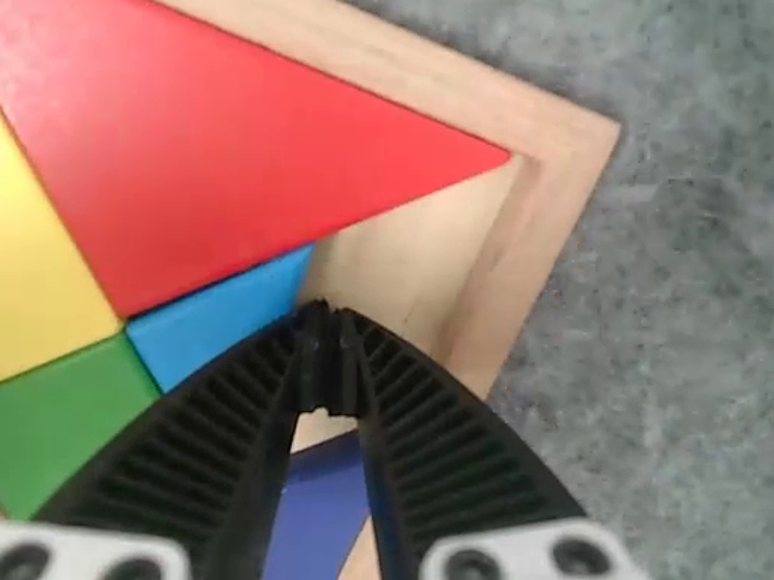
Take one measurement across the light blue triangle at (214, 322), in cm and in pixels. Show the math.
Physical span ≈ 2.9 cm
Opposite edges: (141, 359), (303, 278)
Span in pixels = sqrt((303 - 141)^2 + (359 - 278)^2) = 181 px
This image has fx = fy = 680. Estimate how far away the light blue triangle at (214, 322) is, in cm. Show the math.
Distance = focal length * physical span / span in pixels = 680 * 2.9 / 181 = 10.9 cm
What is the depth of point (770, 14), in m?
0.111
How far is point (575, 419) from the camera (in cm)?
13.2
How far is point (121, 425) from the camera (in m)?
0.116
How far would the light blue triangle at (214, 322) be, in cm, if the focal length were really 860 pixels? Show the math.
Distance = focal length * physical span / span in pixels = 860 * 2.9 / 181 = 13.8 cm
